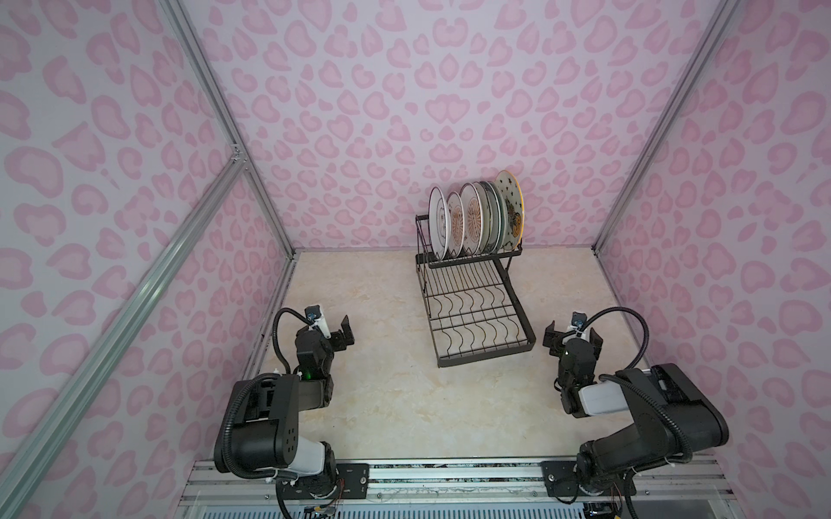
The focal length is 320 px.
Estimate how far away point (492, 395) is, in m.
0.88
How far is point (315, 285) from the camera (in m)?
1.13
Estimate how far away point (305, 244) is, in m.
1.25
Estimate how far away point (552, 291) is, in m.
1.10
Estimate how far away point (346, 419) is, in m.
0.84
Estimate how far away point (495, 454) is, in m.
0.79
